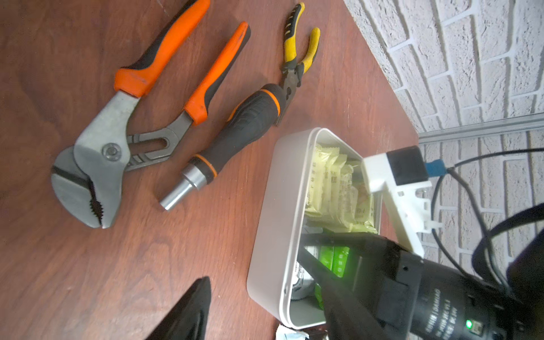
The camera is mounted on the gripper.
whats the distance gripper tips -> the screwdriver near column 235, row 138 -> 11.0 cm.
